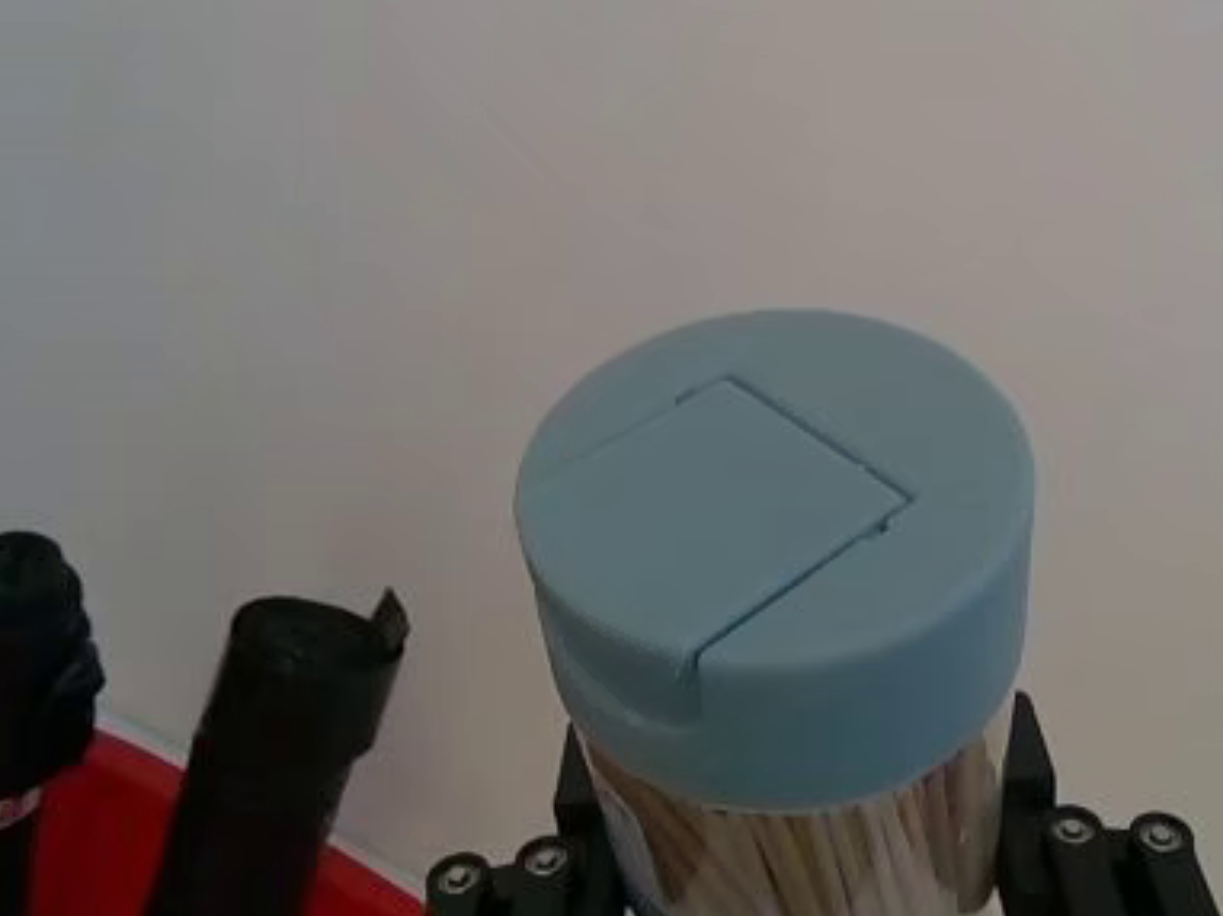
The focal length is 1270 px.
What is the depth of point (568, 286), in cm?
43.6
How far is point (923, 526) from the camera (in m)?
0.100
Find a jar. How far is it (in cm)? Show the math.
Position in the image: (773, 514)
Opposite edges: (554, 673), (1020, 647)
Size in the image = √((1020 − 554)² + (673 − 647)²) = 467 px
True size ≈ 4.0 cm
Depth = focal length × true size / size in the image = 1270 × 4.0 / 467 = 10.9 cm
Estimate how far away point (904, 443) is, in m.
0.106
